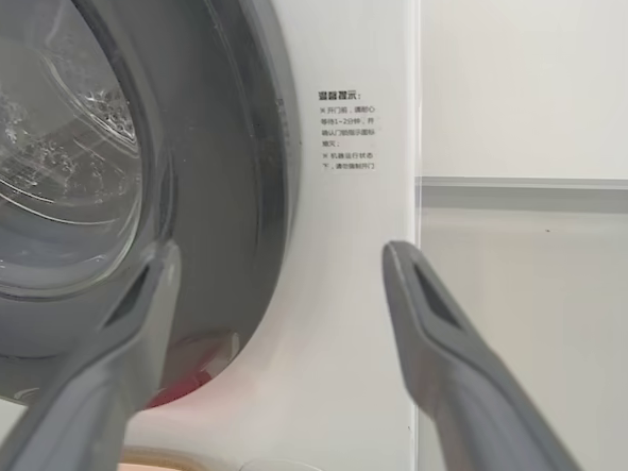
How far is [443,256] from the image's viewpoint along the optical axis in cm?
92.5

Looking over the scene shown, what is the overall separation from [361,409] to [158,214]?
0.222 metres

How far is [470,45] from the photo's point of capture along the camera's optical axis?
834 mm

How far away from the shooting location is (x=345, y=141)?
284mm

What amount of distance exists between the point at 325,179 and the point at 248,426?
250mm

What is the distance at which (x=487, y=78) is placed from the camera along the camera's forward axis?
0.859 metres

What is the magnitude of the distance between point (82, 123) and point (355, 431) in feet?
1.017

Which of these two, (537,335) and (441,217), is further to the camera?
(441,217)

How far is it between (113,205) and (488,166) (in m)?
0.734

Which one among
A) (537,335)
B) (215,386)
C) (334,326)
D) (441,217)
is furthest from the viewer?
(441,217)

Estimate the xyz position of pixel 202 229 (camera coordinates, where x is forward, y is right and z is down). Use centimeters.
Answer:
(28.4, -6.2, -0.5)

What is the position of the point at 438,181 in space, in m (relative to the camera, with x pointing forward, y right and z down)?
(0.995, 0.223, -0.103)

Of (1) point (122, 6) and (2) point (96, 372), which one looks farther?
(1) point (122, 6)

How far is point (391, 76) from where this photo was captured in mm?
262

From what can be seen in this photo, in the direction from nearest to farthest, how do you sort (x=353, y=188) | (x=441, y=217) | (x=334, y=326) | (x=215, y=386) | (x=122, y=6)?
(x=122, y=6) → (x=353, y=188) → (x=334, y=326) → (x=215, y=386) → (x=441, y=217)

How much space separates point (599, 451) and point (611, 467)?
0.069ft

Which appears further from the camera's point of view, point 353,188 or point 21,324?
point 21,324

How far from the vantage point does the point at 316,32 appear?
0.255m

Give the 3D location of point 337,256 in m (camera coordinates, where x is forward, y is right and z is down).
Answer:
(0.327, 0.013, 0.012)

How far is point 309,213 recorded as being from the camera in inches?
12.31

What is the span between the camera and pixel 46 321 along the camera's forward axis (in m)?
0.382

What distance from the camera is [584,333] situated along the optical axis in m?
0.757

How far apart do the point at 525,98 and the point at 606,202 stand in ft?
1.010
